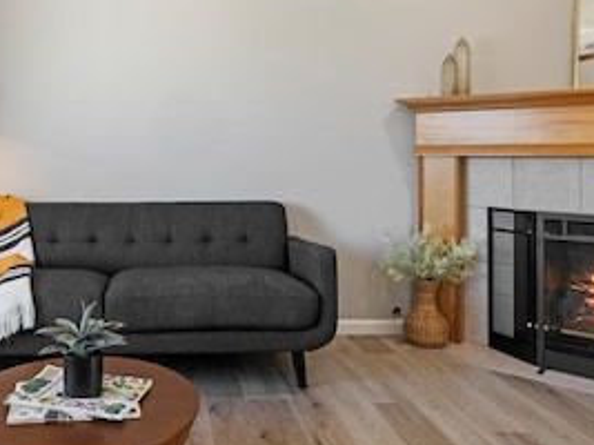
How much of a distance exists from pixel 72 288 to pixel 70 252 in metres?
0.52

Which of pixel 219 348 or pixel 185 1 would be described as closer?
pixel 219 348

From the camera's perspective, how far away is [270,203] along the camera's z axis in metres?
3.43

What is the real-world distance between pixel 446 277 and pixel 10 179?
8.44 ft

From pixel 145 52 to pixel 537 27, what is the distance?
2.36 m

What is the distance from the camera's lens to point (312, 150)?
11.9ft

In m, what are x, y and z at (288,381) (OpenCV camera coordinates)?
(-0.08, 0.75, 2.94)

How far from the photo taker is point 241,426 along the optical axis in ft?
7.97

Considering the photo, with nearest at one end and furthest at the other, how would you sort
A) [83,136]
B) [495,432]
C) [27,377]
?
[27,377] → [495,432] → [83,136]

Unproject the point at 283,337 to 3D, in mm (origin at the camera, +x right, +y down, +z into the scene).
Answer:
(-93, 512, 2781)

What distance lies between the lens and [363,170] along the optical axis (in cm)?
372

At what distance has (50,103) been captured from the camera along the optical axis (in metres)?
3.22

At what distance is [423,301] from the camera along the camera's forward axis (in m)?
3.64

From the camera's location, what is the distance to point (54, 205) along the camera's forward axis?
3.11 metres

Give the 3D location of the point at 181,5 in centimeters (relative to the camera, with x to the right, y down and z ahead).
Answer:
(-70, -131, 335)

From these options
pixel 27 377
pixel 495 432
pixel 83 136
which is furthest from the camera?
pixel 83 136

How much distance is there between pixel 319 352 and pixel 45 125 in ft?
6.70

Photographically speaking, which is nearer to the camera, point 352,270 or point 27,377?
point 27,377

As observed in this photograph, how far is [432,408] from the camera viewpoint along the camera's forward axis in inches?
110

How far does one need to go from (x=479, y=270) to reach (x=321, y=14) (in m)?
1.73

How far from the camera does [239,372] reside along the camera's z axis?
3000 millimetres

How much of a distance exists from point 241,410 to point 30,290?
108 centimetres

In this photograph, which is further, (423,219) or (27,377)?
(423,219)
